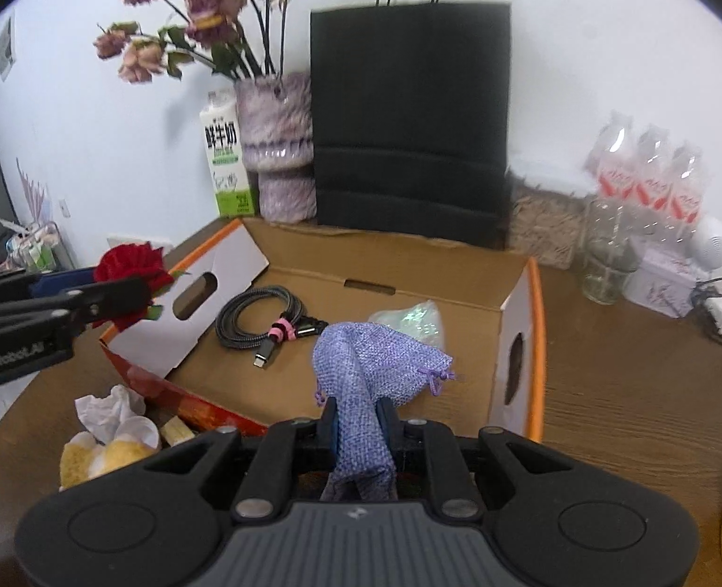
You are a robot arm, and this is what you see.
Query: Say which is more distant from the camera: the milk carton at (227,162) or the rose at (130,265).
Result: the milk carton
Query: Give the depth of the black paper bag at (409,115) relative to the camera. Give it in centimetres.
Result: 38.0 cm
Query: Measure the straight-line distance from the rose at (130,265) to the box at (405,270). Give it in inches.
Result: 10.5 in
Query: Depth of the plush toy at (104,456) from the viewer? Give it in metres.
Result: 0.163 m
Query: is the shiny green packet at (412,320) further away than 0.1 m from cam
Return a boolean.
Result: true
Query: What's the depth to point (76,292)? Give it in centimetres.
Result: 11.6 cm
